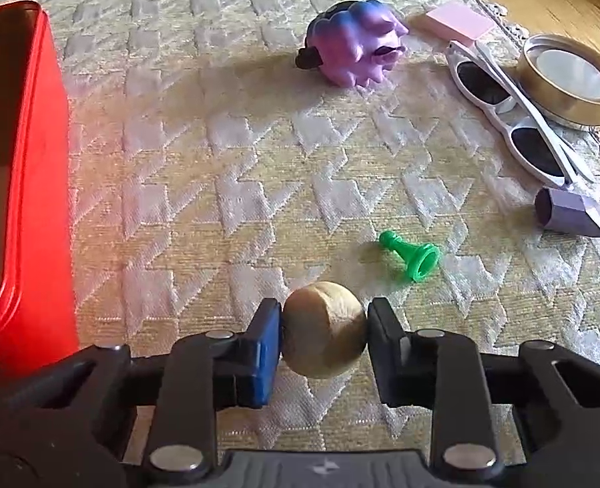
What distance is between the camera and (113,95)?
0.257 metres

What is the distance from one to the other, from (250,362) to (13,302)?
71 mm

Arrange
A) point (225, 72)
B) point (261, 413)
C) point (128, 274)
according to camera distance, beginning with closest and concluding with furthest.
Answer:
point (261, 413) < point (128, 274) < point (225, 72)

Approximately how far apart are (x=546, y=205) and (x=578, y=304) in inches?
2.02

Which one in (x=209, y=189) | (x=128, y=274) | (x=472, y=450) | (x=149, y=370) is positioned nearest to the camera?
(x=472, y=450)

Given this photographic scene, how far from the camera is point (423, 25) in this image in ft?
1.056

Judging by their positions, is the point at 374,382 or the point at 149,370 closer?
the point at 149,370

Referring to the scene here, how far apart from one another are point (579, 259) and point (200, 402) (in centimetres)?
20.5

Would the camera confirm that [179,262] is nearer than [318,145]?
Yes

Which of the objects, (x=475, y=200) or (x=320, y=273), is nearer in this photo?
(x=320, y=273)

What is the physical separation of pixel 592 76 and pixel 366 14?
16.3 centimetres

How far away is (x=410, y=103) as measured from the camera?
0.889ft

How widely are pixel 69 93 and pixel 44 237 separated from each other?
135 millimetres

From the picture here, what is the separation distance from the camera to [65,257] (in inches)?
7.30

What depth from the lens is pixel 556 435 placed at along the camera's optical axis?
6.5cm

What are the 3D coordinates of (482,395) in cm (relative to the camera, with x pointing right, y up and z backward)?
(2.9, -2.5, -7.6)

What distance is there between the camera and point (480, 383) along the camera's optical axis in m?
0.080

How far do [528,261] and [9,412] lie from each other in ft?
0.688

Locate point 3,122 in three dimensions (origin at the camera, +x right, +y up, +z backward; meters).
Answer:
(-0.160, 0.061, -0.230)

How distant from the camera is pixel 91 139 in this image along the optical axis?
9.29 inches

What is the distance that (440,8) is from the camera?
0.324m

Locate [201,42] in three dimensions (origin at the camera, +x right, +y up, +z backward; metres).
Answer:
(-0.062, 0.124, -0.291)

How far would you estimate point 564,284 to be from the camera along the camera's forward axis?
206 millimetres
